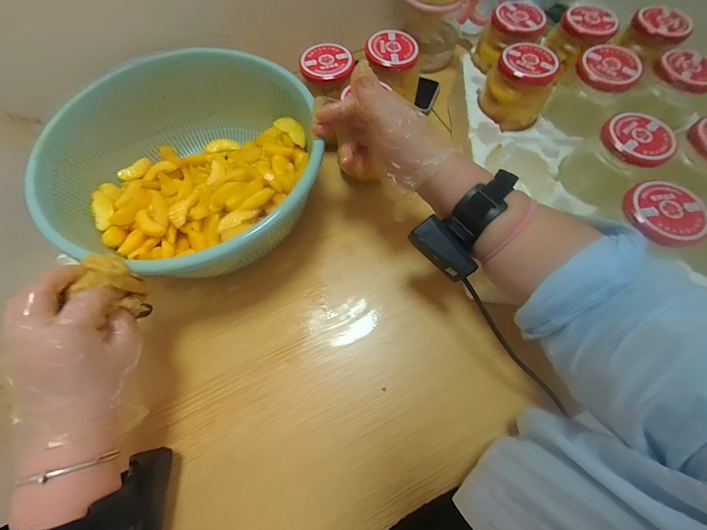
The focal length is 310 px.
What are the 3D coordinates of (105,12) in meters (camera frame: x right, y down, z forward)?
(-0.394, -0.401, 0.498)

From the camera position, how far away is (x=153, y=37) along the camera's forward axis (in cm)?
54.1

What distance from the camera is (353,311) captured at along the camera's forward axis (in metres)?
0.39

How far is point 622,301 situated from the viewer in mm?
238

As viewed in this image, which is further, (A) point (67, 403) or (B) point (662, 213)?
(B) point (662, 213)

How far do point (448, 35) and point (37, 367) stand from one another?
71.7cm

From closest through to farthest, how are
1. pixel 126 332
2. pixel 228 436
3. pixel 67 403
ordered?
1. pixel 67 403
2. pixel 126 332
3. pixel 228 436

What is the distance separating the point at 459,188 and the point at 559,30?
341 millimetres

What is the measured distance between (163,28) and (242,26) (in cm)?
13.4

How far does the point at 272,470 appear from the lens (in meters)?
0.33

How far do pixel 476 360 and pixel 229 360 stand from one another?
29.4 centimetres

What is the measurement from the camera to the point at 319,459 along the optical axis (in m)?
0.33

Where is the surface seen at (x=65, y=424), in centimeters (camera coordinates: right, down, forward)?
(-20.9, 11.6, 22.7)

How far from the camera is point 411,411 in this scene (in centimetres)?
34.8

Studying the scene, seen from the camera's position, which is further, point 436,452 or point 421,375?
point 421,375

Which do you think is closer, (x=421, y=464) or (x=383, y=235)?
(x=421, y=464)

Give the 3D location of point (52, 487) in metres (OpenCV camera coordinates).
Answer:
(-0.223, 0.165, 0.232)

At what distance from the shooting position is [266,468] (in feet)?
1.09

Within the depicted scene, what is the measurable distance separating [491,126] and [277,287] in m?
0.36

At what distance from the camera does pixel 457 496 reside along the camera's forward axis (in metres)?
0.26

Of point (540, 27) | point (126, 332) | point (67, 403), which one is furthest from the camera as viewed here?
point (540, 27)

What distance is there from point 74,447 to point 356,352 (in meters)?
0.25

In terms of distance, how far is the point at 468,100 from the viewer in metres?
0.44
